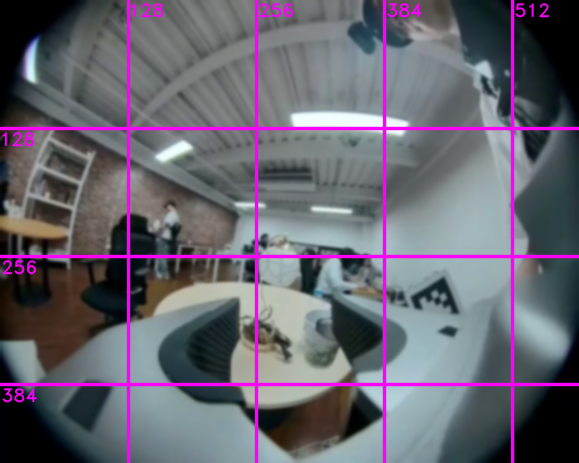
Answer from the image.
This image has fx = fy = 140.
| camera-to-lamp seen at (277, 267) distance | 0.38 m |
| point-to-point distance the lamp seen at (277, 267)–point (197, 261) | 5.41 m |
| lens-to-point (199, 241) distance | 4.53 m |
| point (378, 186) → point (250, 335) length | 4.40 m |
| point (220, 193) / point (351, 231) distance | 5.22 m |
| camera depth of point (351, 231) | 5.09 m |
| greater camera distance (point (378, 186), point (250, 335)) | point (378, 186) |
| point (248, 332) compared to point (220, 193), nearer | point (248, 332) |
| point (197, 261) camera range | 4.51 m |
